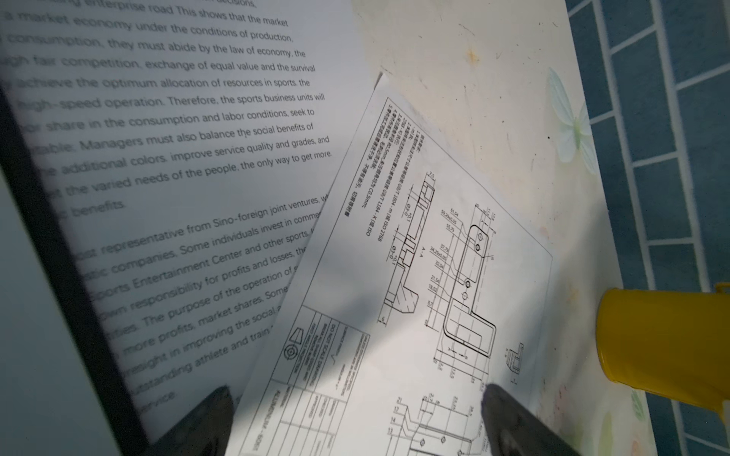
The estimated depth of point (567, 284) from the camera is 22.9 cm.
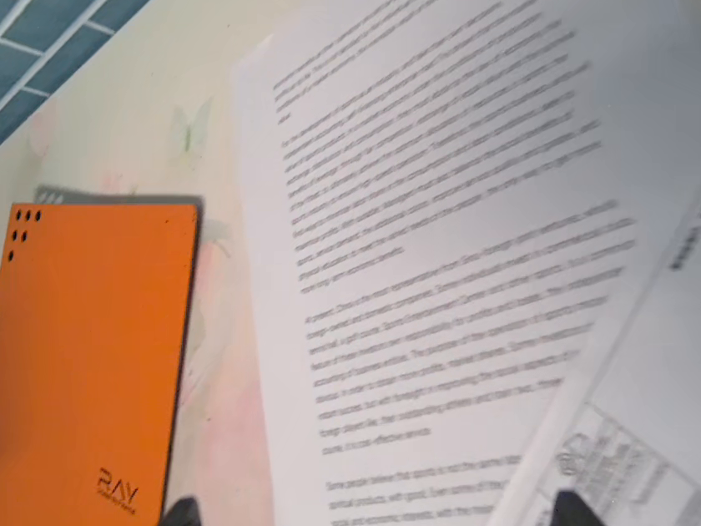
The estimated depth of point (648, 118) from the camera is 17.0 cm.
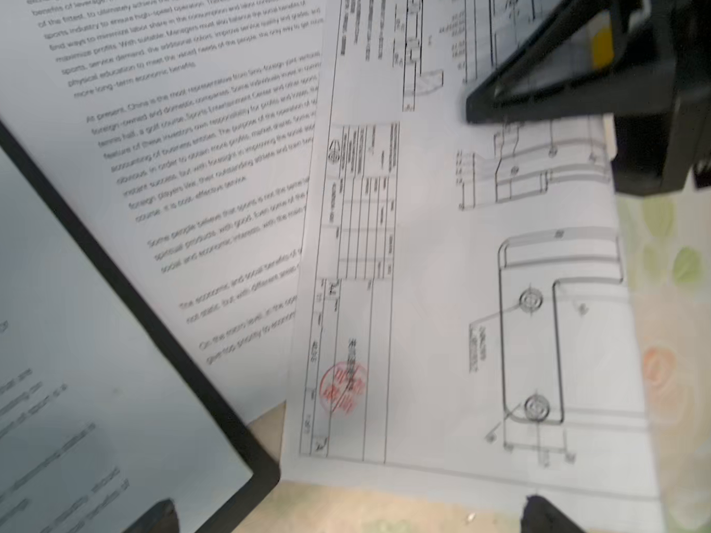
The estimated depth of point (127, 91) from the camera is 17.8 cm.
